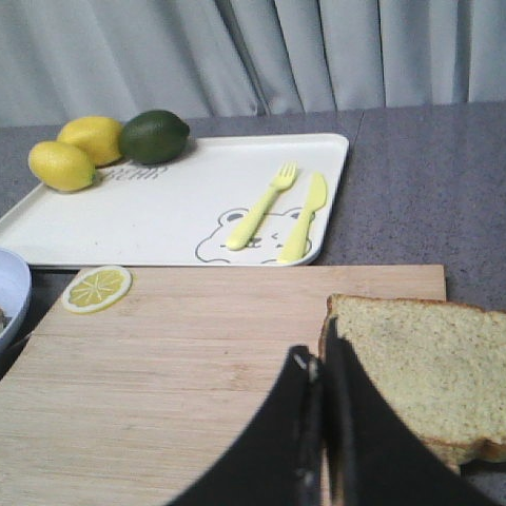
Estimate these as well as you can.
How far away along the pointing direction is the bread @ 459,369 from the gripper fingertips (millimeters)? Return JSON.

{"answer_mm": 174}

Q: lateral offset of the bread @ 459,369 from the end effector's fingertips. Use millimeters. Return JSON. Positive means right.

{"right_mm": 86}

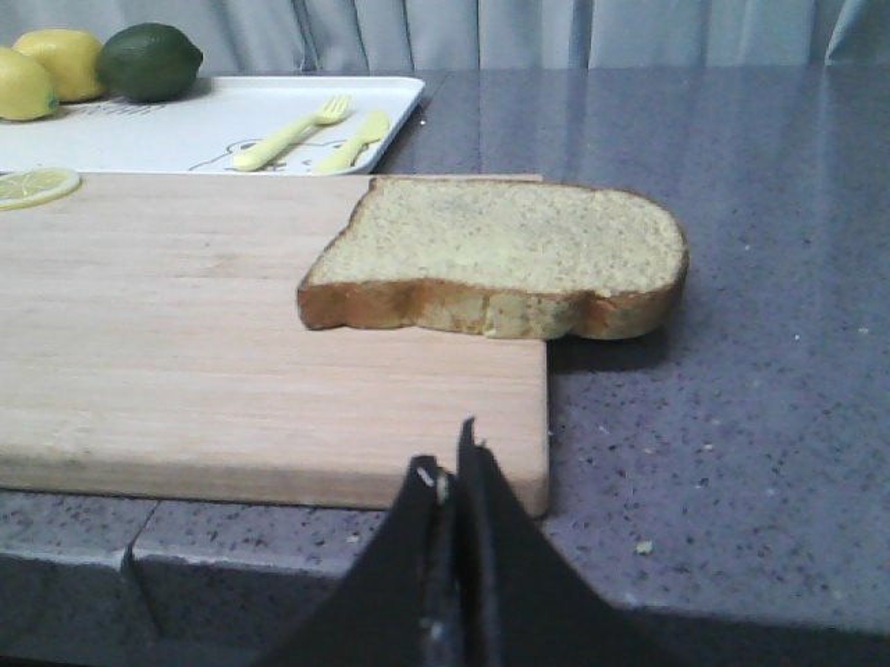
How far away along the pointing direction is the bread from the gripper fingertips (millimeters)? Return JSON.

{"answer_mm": 156}

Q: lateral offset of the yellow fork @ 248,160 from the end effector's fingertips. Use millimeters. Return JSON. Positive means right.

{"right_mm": -133}

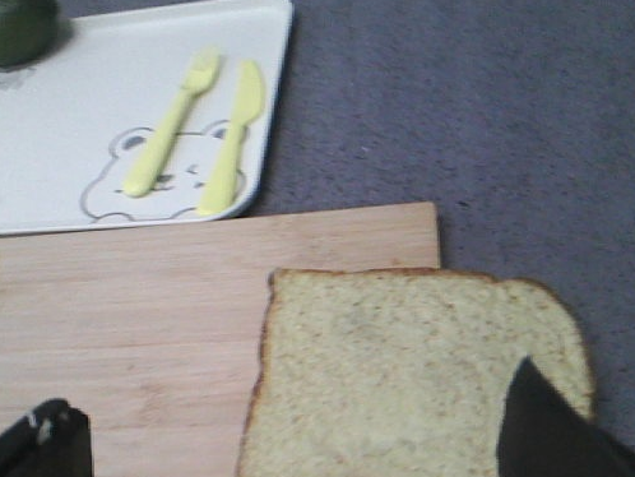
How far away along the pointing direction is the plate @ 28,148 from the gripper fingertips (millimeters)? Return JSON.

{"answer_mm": 386}

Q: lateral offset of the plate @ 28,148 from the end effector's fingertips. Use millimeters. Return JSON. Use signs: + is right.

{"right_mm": -197}

